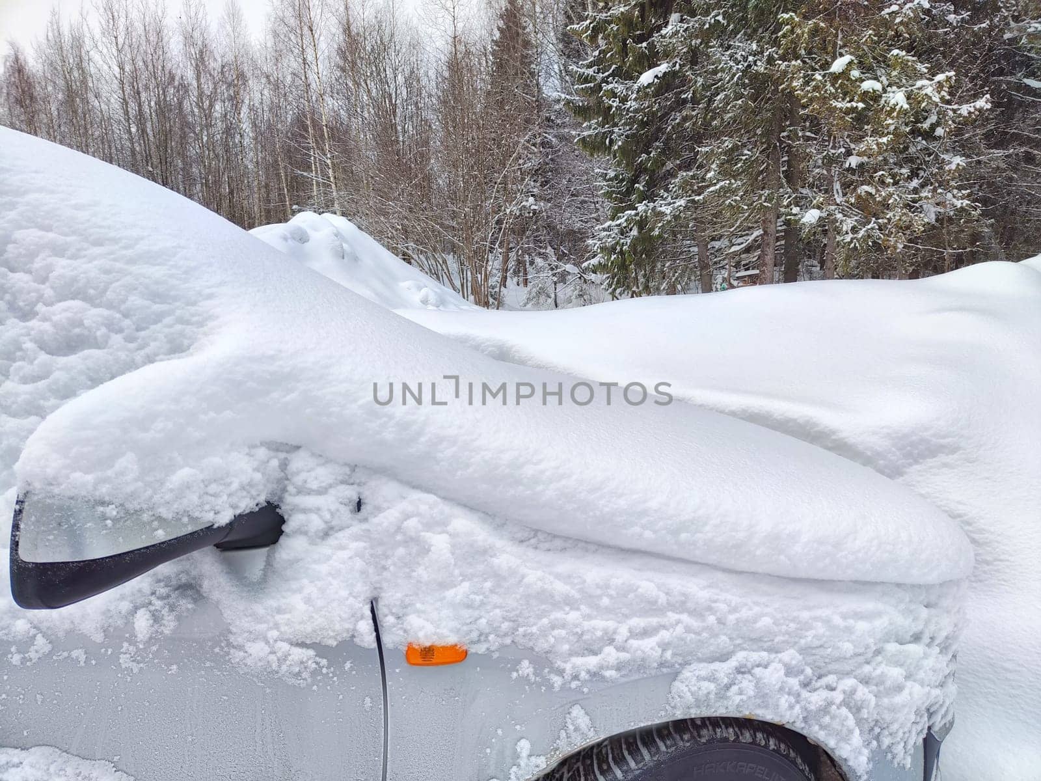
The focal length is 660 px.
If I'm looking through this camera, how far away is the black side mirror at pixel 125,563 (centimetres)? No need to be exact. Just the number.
60
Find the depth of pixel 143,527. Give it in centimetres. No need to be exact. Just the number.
62
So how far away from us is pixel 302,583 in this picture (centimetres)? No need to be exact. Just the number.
65
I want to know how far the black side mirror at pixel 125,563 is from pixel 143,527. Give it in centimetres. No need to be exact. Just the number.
3
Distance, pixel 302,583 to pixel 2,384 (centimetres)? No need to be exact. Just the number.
34
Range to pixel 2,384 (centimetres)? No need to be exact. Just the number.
64
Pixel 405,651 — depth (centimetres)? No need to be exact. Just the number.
66
